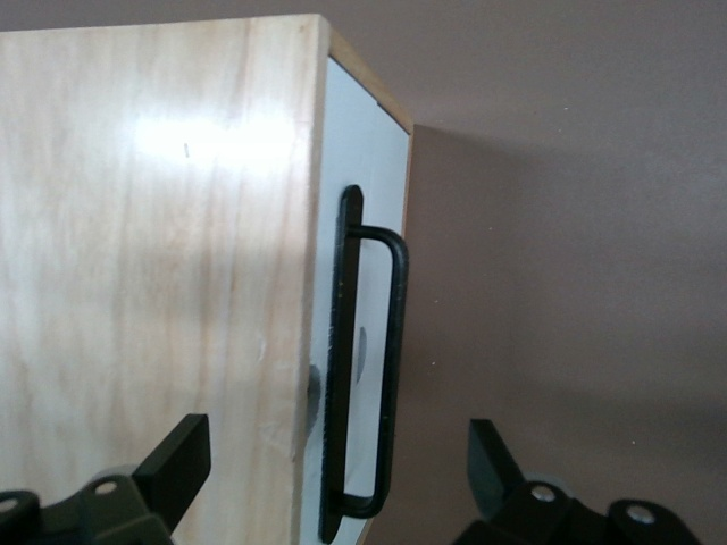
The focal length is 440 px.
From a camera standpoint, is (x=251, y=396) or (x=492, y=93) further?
(x=492, y=93)

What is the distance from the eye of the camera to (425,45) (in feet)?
1.199

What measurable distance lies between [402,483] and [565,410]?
0.162 metres

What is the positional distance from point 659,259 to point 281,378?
11.78 inches

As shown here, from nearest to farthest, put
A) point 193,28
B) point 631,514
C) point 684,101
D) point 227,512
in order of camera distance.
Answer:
1. point 631,514
2. point 193,28
3. point 227,512
4. point 684,101

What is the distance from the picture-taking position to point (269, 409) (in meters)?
0.200

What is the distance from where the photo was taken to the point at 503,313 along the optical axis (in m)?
0.369

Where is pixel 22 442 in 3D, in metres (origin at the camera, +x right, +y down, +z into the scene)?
(-0.198, 0.095, 0.251)

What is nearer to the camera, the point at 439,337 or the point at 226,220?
the point at 226,220

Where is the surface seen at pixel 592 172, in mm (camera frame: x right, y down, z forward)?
(175, -82, 339)

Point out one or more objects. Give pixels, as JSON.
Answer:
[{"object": "thin black wire handle", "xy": [381, 376]}]

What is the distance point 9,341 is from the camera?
0.245 metres

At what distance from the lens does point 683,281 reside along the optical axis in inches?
12.93

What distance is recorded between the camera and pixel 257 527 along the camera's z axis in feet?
0.687

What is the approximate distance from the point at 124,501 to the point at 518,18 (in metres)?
0.394

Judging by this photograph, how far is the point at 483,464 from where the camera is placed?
12.9 cm

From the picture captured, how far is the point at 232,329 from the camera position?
0.201m

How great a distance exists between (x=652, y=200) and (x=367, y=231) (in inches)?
9.51
